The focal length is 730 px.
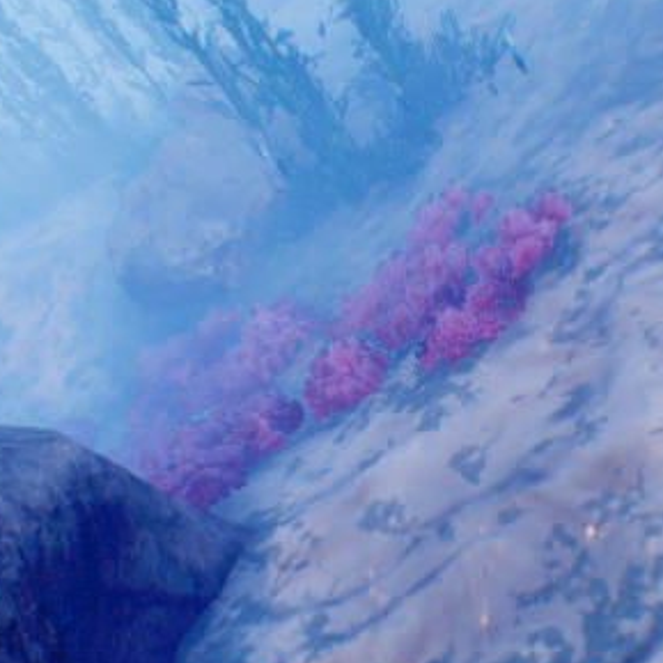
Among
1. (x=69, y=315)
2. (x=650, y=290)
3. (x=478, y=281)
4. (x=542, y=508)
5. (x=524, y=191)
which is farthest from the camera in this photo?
(x=69, y=315)

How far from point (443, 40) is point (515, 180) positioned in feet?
18.3

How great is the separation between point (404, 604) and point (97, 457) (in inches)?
107

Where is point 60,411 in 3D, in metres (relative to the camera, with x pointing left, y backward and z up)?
(6.03, -17.85, -1.93)

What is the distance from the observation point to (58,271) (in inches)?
809

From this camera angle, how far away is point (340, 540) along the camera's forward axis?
6126mm

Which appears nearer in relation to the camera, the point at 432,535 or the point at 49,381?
the point at 432,535

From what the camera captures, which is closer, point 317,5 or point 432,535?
point 432,535

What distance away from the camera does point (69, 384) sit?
18.1 m

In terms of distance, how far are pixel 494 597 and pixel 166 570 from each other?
108 inches

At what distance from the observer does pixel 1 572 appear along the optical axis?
465 cm

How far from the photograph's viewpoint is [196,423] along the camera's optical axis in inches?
432

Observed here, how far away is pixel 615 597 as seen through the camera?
4.35 m

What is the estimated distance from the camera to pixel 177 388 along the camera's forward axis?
14.3 metres

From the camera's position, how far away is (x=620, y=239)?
7059mm

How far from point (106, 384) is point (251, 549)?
1181 centimetres

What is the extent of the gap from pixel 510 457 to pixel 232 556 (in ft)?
8.71

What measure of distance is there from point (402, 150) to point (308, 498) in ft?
30.3

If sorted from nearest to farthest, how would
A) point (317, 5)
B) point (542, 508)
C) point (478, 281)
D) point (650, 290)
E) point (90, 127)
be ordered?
point (542, 508) < point (650, 290) < point (478, 281) < point (90, 127) < point (317, 5)

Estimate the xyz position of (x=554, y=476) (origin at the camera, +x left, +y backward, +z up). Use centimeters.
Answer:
(-172, -537, -111)

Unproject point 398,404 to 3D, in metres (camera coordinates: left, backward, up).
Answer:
(-0.72, -7.56, -0.78)

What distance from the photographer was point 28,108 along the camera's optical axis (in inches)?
956

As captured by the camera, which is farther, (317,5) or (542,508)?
(317,5)
